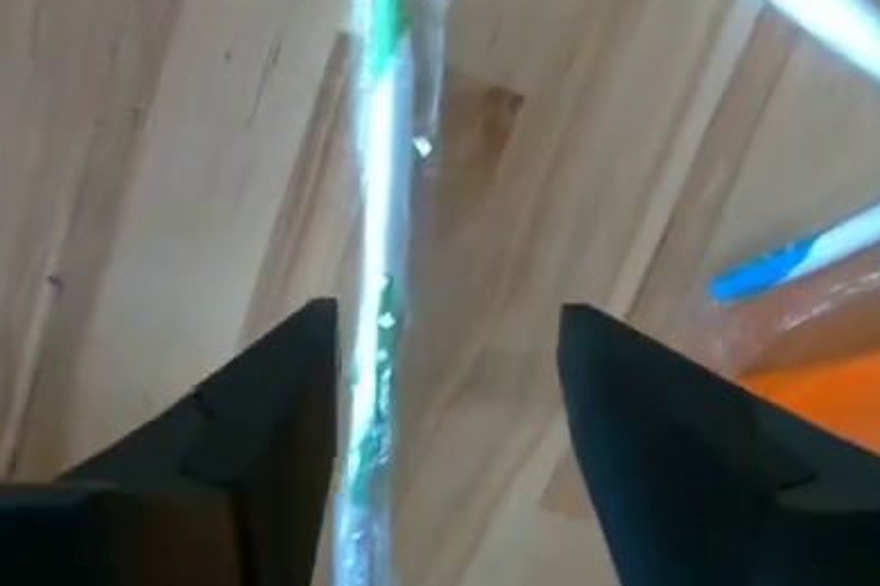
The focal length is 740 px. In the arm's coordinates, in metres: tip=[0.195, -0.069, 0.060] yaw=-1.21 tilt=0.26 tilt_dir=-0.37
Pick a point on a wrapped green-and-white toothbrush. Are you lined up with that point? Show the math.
Wrapped green-and-white toothbrush: at (383, 213)
Where the gripper would land: (390, 272)
Gap right in the image ≈ -0.002 m
Gap up in the image ≈ 0.012 m
Image right, in the arm's axes = (cos(yaw), sin(yaw)) = (cos(-1.21), sin(-1.21)) = (0.353, -0.936)
Image up, in the arm's axes = (-sin(yaw), cos(yaw)) = (0.936, 0.353)
Move = gap right × image right + gap up × image up = -0.002 × (0.353, -0.936) + 0.012 × (0.936, 0.353) = (0.011, 0.006) m
New position = tip + move = (0.195, -0.069) + (0.011, 0.006) = (0.206, -0.063) m
Length of the move = √(0.011² + 0.006²) = 0.013 m
Lined up (within 0.02 m)? 0.013 < 0.02, so yes
